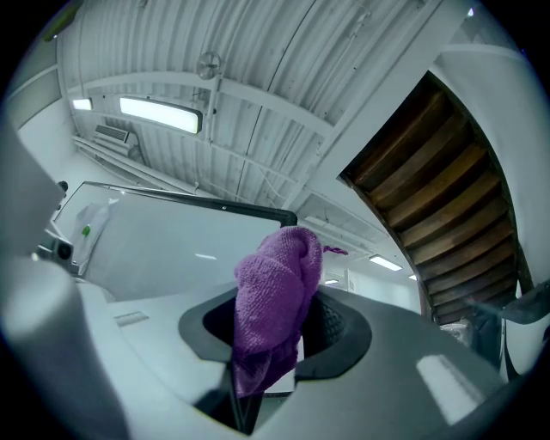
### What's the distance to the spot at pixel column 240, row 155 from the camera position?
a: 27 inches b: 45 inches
b: 45 inches

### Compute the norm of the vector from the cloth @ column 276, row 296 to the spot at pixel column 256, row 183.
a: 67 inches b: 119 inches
a: 67 inches

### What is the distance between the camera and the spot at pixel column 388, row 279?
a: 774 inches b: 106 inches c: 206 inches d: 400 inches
b: 106 inches

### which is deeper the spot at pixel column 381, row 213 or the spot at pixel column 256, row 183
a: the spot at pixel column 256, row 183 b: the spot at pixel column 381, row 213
a: the spot at pixel column 256, row 183

